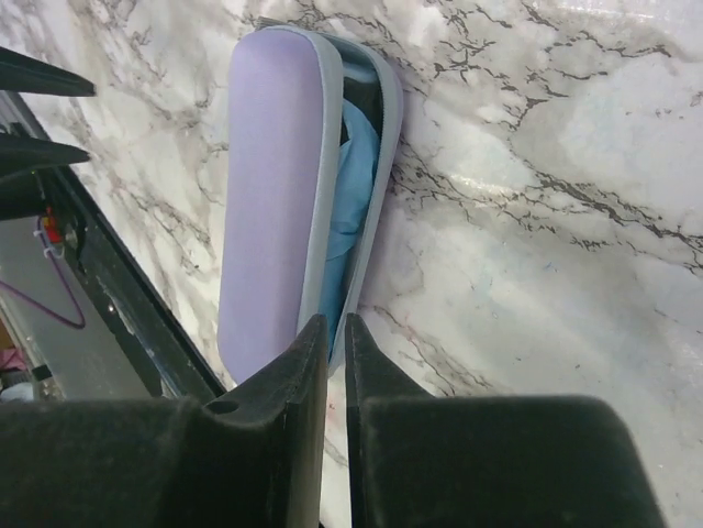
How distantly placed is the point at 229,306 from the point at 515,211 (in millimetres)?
147

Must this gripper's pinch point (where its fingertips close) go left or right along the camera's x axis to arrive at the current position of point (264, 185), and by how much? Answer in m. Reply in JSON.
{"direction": "left", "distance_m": 0.031}

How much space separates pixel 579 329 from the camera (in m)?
0.17

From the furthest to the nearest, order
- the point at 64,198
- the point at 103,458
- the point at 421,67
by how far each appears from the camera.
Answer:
1. the point at 64,198
2. the point at 421,67
3. the point at 103,458

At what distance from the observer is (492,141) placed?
0.17 m

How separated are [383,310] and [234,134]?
0.12 metres

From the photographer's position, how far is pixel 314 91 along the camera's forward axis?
150 mm

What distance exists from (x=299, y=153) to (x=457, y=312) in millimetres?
103

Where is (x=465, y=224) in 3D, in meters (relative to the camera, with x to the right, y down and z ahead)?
(0.048, -0.018, 0.188)

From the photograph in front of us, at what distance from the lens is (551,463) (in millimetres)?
31

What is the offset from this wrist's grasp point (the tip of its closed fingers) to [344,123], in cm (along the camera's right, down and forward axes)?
(0.2, -7.3, 1.2)

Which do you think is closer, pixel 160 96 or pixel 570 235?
pixel 570 235

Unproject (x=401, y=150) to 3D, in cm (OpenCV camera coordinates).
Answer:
(2.2, -5.3, 19.9)

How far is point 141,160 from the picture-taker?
0.36 metres

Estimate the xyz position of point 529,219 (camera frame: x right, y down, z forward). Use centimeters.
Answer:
(6.9, -1.8, 17.0)

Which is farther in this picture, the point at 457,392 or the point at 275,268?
the point at 457,392

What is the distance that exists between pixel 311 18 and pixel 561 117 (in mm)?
131

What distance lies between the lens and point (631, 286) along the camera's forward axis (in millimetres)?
153

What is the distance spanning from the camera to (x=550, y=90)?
0.15m

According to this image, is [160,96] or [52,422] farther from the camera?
[160,96]

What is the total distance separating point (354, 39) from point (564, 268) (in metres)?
0.14

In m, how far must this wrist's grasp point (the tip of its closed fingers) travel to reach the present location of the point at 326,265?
0.05

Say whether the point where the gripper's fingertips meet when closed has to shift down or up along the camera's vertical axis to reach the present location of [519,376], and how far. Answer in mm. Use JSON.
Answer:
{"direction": "down", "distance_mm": 29}

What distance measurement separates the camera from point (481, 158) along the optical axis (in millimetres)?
176

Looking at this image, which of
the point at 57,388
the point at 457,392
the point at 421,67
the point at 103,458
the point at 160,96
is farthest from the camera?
the point at 57,388

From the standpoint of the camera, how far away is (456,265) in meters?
0.20

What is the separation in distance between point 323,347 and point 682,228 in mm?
122
